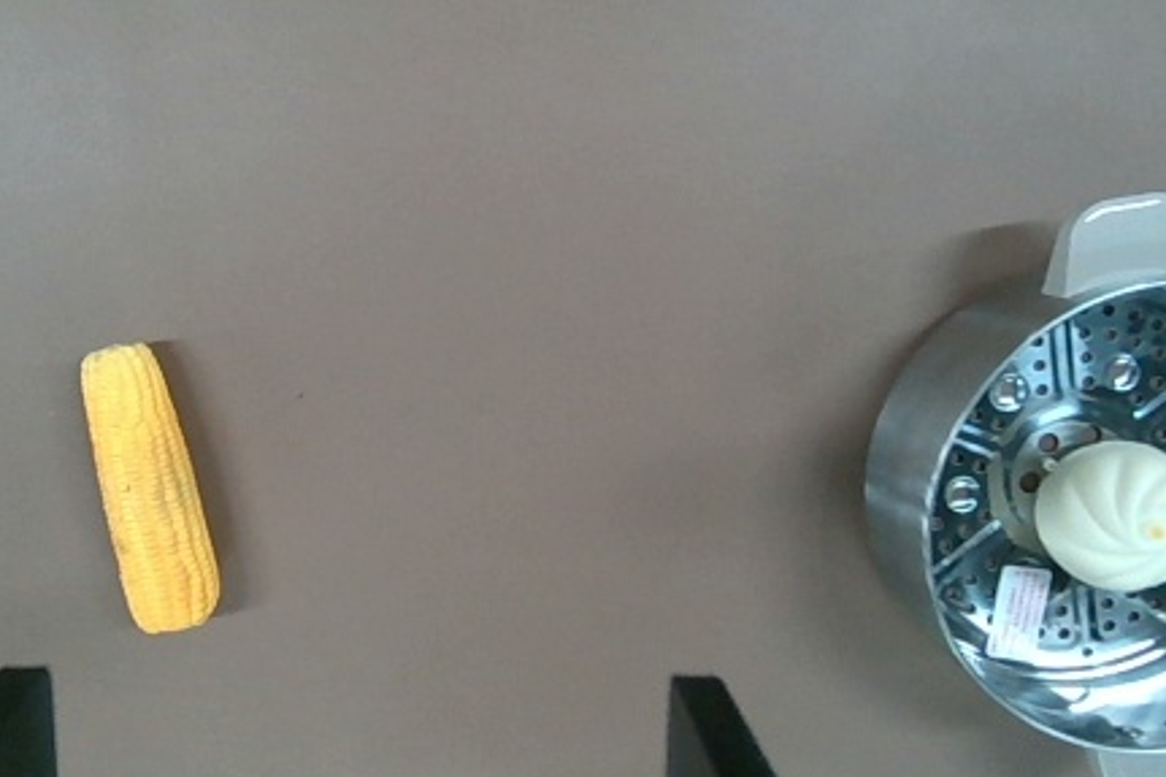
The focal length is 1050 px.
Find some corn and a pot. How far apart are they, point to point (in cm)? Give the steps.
Corn: at (158, 531), depth ≈ 53.7 cm
Pot: at (1140, 347), depth ≈ 55.9 cm
Difference across the image ≈ 53.0 cm
Depth difference = 55.9 − 53.7 = 2.2 cm
Straight-line distance = √(difference across the image² + depth difference²) = √(53.0² + 2.2²) = 53.0 cm
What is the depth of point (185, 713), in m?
0.598
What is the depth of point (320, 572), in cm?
58.6
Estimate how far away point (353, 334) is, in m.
0.569
